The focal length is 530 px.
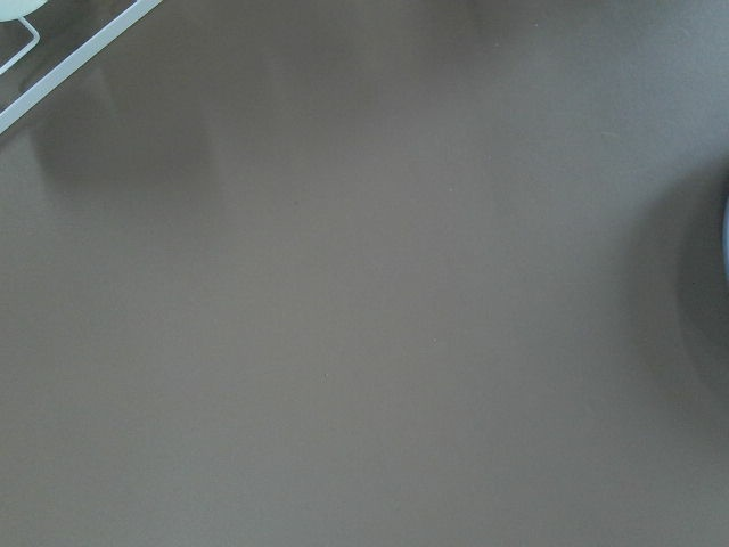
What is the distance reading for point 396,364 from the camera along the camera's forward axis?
1.184 feet

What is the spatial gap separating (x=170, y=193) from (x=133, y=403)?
147mm

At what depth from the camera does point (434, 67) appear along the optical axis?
0.366 meters

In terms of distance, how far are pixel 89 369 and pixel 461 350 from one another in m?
0.256

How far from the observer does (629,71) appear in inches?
14.33

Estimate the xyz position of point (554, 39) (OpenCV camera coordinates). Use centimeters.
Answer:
(13.1, -16.4, 36.5)

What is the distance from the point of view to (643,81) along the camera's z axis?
1.193ft

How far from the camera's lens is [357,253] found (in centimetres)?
36.3

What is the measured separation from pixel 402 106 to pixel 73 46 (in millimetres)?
234

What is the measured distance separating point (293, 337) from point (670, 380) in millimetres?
257

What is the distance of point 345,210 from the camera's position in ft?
1.196

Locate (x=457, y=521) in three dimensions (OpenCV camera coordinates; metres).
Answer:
(0.062, 0.165, 0.357)

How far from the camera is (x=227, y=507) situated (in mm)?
360

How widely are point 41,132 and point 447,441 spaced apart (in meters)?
0.353

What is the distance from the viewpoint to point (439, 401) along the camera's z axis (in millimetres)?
359

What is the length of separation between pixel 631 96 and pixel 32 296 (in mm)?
436

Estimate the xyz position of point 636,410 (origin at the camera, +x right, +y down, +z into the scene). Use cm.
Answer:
(18.3, 9.1, 35.7)

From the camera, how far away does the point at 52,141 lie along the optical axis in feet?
1.210
